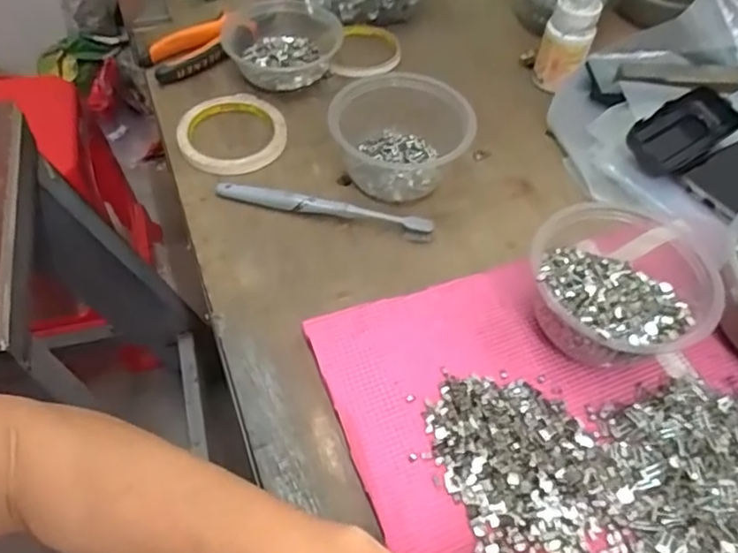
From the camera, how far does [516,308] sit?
0.456 metres

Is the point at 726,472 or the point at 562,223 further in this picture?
the point at 562,223

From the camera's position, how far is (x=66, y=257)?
0.795 metres

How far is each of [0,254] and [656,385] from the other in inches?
20.43

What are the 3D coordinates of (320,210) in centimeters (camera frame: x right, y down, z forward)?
(-4.0, -5.4, 50.5)

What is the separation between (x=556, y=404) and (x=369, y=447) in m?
0.124

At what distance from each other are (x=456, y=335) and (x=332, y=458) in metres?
0.121

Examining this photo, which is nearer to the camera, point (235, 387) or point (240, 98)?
point (235, 387)

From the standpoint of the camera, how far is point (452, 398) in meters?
0.403

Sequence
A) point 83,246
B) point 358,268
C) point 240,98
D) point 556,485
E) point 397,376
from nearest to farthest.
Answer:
point 556,485
point 397,376
point 358,268
point 240,98
point 83,246

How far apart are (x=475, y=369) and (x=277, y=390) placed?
13.4cm

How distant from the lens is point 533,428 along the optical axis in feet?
1.257

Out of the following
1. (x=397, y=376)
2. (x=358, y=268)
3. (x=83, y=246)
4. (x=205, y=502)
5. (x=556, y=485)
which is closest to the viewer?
(x=205, y=502)

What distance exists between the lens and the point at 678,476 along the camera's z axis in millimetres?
379

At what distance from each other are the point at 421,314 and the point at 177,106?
0.317m

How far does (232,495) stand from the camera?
0.307 metres

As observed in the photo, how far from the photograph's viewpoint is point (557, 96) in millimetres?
600

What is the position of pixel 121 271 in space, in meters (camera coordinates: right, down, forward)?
(-0.348, -0.007, 0.852)

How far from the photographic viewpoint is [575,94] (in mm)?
611

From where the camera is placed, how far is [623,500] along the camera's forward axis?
0.373m

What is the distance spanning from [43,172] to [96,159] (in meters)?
0.478

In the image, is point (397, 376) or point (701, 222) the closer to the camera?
point (397, 376)

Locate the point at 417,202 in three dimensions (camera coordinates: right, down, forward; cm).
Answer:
(4.0, -6.2, 52.5)
